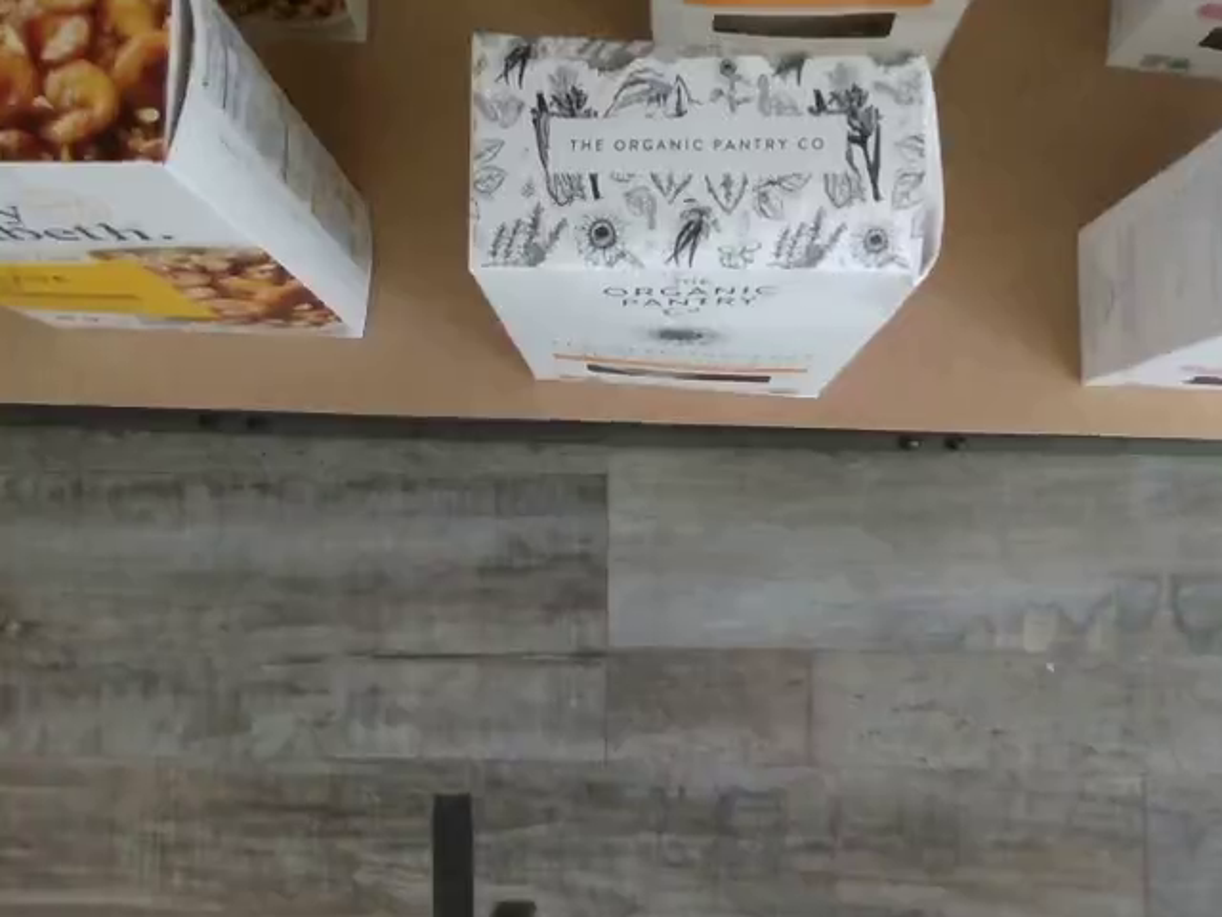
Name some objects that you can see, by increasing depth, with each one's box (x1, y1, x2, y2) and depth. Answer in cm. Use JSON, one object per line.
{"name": "white box", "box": [0, 0, 372, 336], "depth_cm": 29.2}
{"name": "white box", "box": [470, 34, 943, 397], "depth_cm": 29.8}
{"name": "white box", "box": [1079, 134, 1222, 388], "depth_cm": 40.9}

